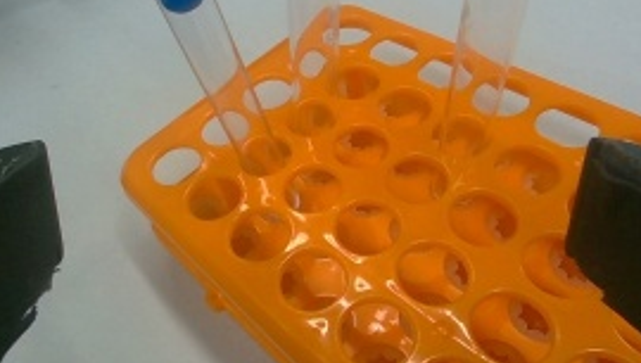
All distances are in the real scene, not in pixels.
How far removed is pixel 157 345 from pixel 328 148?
0.315 feet

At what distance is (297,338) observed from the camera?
132mm

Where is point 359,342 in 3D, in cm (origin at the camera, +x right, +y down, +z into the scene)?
(0.9, 4.0, 13.2)

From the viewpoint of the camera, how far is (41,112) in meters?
0.281

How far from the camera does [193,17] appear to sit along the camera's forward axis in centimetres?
13.0

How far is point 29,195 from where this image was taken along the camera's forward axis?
0.075 m

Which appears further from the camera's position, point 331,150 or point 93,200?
point 93,200

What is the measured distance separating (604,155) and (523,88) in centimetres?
10.8

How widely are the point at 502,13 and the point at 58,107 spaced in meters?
0.248

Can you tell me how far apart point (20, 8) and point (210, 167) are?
0.291m

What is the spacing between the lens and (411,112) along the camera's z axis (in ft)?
0.603

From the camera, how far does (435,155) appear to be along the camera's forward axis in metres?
0.163

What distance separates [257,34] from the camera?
0.299 metres

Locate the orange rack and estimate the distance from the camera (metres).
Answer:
(176,217), 0.161 metres

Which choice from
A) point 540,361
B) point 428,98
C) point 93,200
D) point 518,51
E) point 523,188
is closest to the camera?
point 540,361

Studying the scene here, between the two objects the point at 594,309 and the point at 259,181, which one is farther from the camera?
the point at 259,181

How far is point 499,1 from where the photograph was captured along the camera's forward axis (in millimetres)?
125

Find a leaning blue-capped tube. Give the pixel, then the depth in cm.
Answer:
(210,55), 13.9 cm

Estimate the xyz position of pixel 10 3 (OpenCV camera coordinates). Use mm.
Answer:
(-235, -135, 366)
